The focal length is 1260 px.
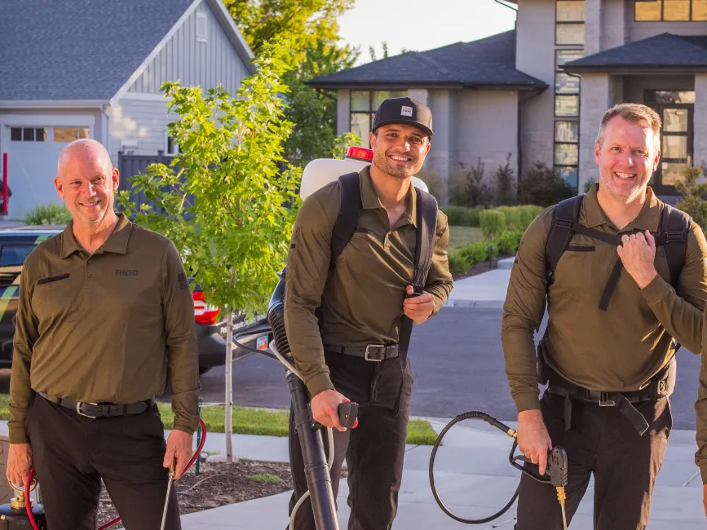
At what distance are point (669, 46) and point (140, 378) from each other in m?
31.0

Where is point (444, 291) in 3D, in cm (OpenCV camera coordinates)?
(40, 11, 546)

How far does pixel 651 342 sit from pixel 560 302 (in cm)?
38

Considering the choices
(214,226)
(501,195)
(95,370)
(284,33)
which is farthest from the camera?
(284,33)

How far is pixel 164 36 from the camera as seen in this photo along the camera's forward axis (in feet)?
122

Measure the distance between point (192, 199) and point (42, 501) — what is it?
1078cm

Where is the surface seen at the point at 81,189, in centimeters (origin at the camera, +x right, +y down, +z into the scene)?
(-101, -28, 481)

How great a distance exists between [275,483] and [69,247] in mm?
3962

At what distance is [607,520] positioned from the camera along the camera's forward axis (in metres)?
4.78

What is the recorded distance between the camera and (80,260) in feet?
16.1

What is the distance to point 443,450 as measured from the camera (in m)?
9.77

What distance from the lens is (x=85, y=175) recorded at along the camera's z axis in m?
4.80

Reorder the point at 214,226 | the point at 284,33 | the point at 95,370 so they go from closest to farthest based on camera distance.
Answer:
the point at 95,370 < the point at 214,226 < the point at 284,33

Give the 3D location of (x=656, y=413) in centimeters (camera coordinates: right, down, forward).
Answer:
(116, 57, 474)

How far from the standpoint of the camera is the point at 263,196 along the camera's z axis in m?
8.70

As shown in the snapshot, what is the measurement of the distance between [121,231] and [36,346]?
0.56 m

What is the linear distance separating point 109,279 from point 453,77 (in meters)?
31.7

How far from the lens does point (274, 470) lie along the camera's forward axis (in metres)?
8.93

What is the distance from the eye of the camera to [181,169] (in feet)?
29.4

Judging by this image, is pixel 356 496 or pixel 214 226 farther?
pixel 214 226

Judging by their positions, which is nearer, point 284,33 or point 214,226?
point 214,226

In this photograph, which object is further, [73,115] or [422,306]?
[73,115]

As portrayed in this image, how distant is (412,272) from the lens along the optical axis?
17.3 ft
